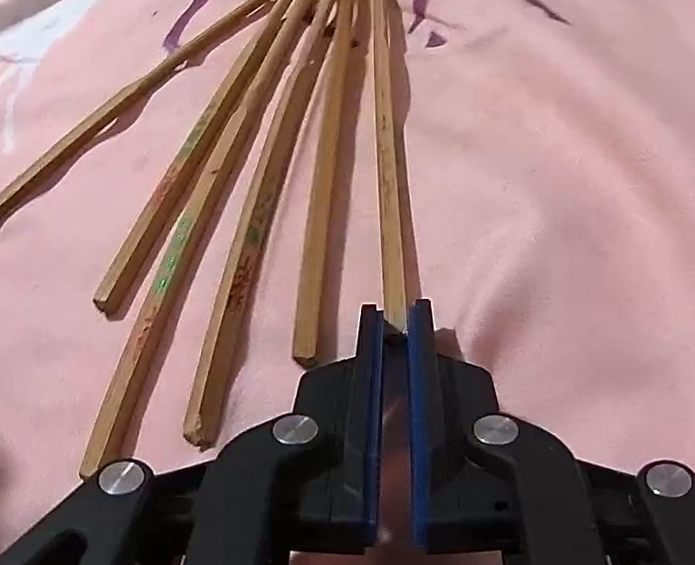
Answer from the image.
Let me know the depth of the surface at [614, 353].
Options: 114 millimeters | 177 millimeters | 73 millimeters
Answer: 114 millimeters
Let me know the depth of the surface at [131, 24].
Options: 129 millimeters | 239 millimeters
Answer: 239 millimeters
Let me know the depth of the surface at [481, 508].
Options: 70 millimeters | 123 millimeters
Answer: 70 millimeters
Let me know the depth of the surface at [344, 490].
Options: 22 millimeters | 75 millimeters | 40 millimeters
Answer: 75 millimeters
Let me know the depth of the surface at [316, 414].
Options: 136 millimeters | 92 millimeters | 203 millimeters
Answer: 92 millimeters
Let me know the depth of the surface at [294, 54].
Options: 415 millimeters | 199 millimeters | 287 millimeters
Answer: 199 millimeters
